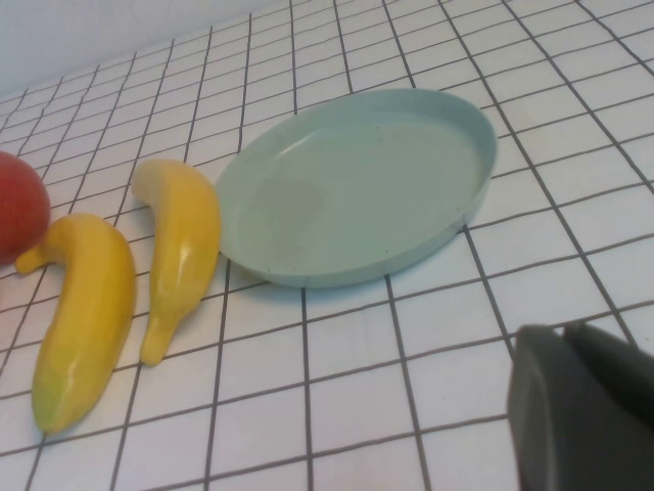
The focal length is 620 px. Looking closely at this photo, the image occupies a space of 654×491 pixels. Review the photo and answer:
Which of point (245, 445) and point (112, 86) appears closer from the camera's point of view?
point (245, 445)

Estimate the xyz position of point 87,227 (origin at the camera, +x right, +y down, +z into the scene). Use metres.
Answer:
(-0.159, -0.021, 0.418)

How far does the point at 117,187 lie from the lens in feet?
1.759

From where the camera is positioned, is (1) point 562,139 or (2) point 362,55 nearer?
(1) point 562,139

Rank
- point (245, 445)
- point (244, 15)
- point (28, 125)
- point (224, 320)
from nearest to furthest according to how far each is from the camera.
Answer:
point (245, 445) → point (224, 320) → point (28, 125) → point (244, 15)

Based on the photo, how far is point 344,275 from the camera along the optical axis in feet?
1.123

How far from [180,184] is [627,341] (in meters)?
0.266

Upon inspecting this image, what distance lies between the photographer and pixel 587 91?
1.418 feet

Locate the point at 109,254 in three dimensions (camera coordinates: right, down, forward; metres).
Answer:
(-0.135, -0.003, 0.391)

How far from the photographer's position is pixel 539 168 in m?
0.385

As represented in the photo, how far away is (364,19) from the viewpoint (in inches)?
25.86

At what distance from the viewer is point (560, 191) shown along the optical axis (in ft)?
1.191

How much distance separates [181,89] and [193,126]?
0.103 metres

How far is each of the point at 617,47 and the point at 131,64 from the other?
557mm

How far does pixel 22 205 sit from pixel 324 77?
28.3cm

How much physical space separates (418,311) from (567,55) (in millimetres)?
274

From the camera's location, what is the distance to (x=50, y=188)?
0.572 metres

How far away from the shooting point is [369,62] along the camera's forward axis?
575mm

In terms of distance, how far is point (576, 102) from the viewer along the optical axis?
42.6 cm

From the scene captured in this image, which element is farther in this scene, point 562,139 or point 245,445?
point 562,139

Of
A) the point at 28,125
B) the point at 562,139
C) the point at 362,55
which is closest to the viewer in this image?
the point at 562,139

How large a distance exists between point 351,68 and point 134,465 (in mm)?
406

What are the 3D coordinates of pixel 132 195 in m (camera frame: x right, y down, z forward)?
(-0.160, -0.052, 0.516)
